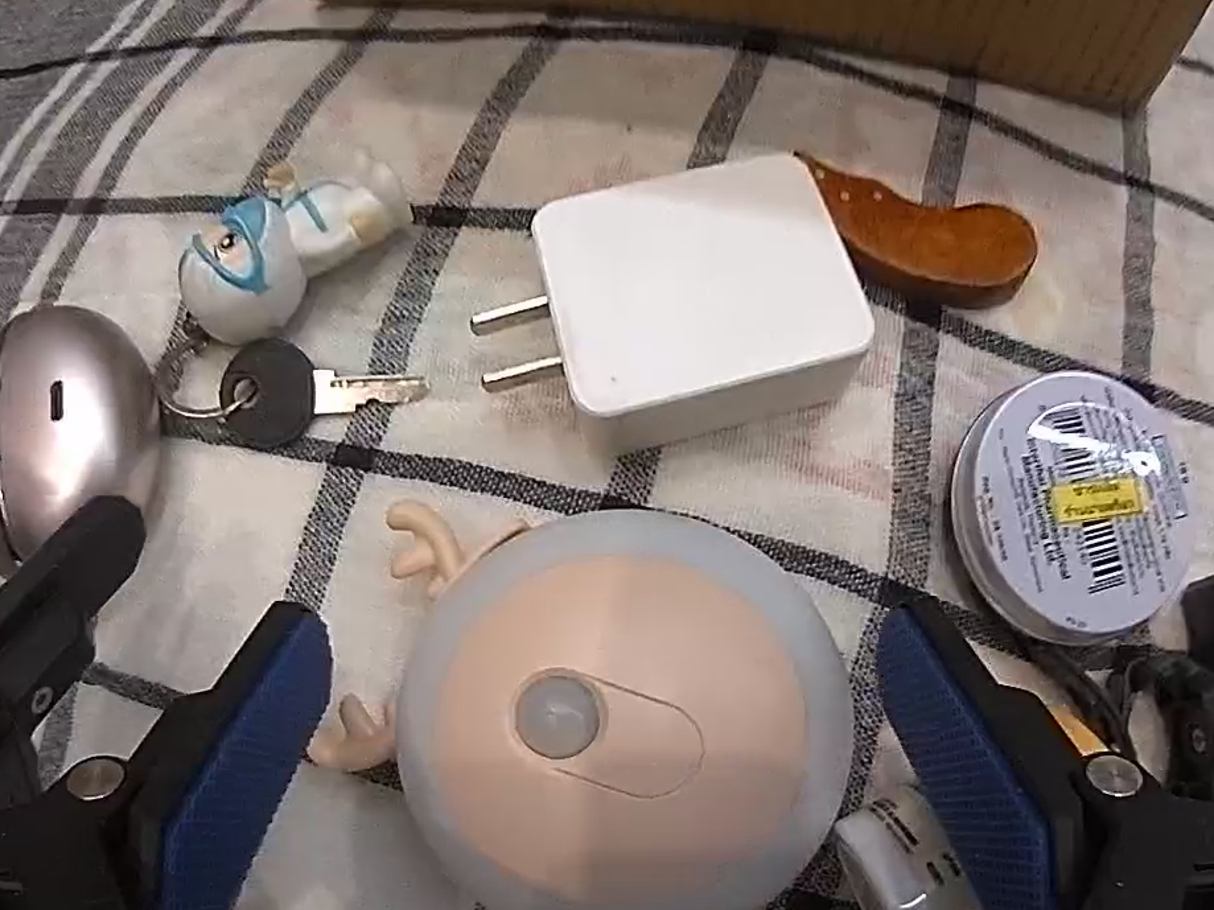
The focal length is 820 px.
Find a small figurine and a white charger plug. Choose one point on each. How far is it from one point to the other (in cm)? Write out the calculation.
Small figurine: at (239, 283), depth ≈ 14.5 cm
White charger plug: at (702, 300), depth ≈ 13.6 cm
Offset in the image plane ≈ 8.7 cm
Depth offset = 14.5 − 13.6 = 0.9 cm
Distance = √(offset in the image plane² + depth offset²) = √(8.7² + 0.9²) = 8.7 cm
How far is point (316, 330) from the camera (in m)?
0.165
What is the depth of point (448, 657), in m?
0.110
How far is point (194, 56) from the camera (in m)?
0.204
